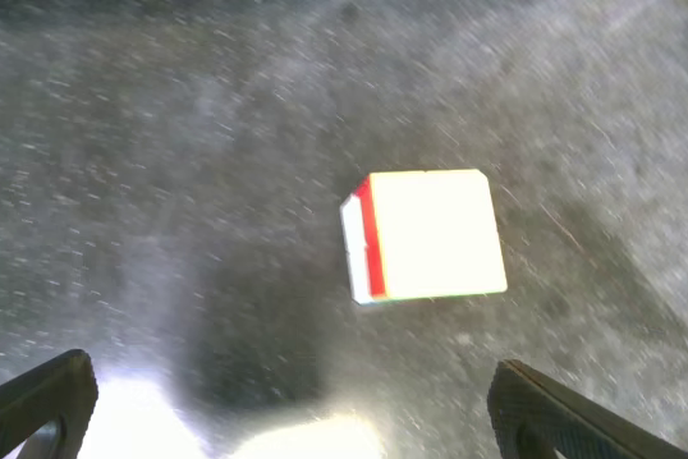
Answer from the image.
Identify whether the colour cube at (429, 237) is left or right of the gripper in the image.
I'd say right.
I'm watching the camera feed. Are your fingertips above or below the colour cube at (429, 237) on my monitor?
In the picture, the fingertips are below the colour cube at (429, 237).
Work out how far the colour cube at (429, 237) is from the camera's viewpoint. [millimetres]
The depth is 170 millimetres.
